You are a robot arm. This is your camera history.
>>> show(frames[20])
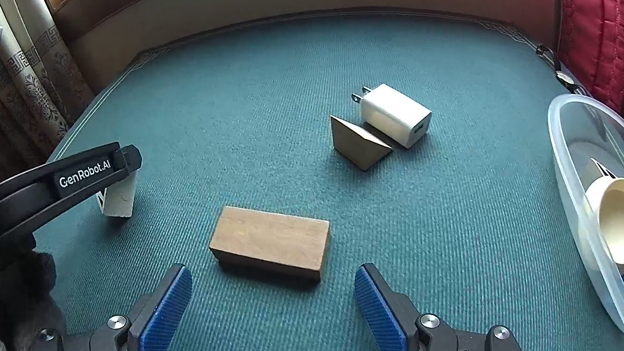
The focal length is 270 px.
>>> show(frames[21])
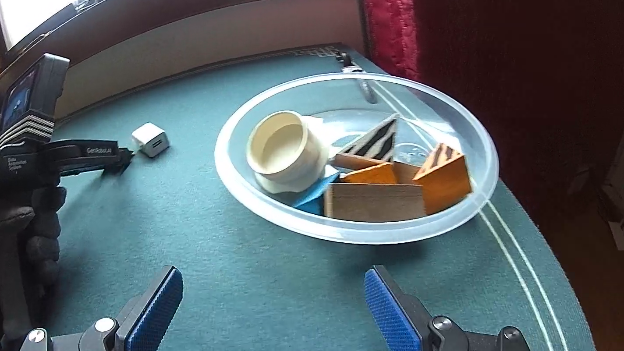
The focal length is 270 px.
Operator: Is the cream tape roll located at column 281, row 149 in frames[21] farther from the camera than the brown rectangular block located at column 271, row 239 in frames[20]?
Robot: Yes.
